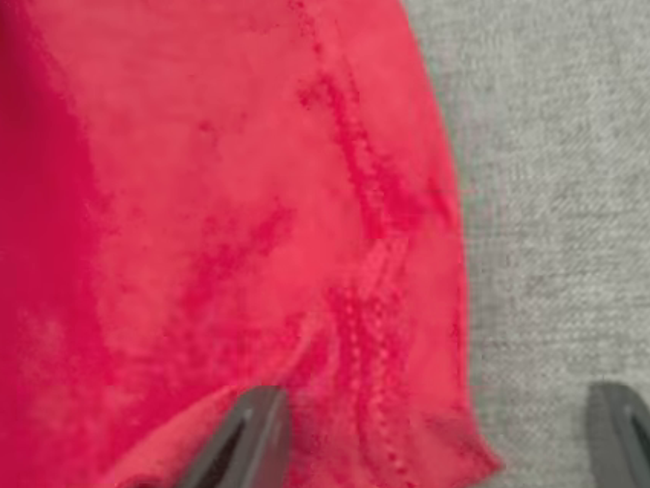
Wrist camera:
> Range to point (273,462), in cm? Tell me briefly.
From where the picture was taken, point (273,462) is about 9.3 centimeters away.
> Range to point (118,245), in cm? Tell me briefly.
From where the picture was taken, point (118,245) is about 12.0 centimeters away.
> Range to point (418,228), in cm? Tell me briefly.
From where the picture was taken, point (418,228) is about 11.5 centimeters away.
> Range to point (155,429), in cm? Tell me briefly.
From where the picture was taken, point (155,429) is about 10.7 centimeters away.
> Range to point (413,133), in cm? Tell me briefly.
From where the picture was taken, point (413,133) is about 12.4 centimeters away.
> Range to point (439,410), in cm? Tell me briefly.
From where the picture was taken, point (439,410) is about 9.8 centimeters away.
